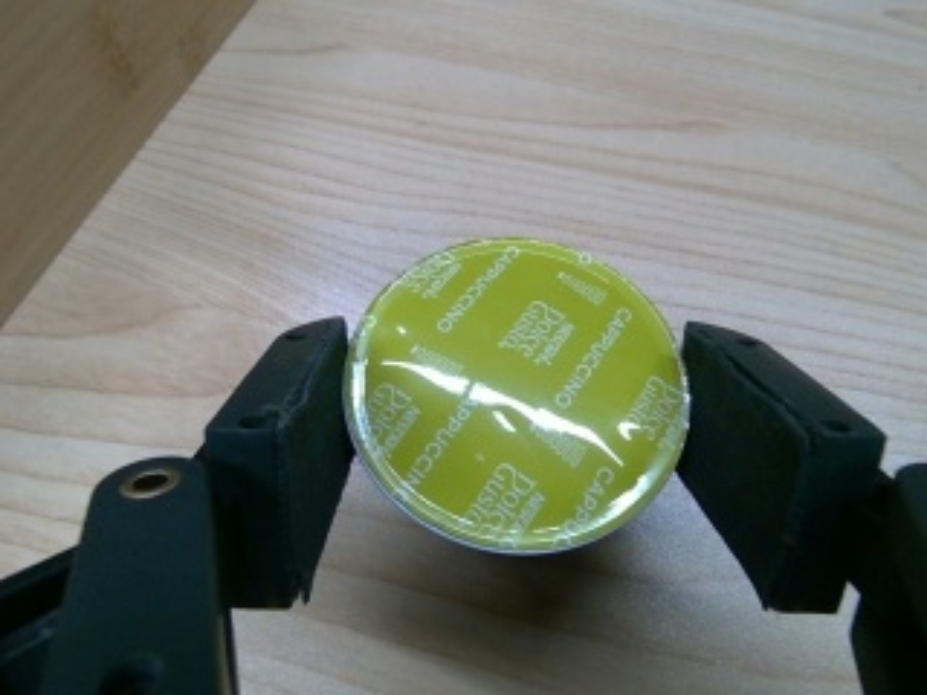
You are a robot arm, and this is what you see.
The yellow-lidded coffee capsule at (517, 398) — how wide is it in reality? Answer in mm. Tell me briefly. The real width of the yellow-lidded coffee capsule at (517, 398) is roughly 46 mm.
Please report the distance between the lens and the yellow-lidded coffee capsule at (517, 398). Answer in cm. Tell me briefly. The yellow-lidded coffee capsule at (517, 398) sits 8.4 cm from the camera.
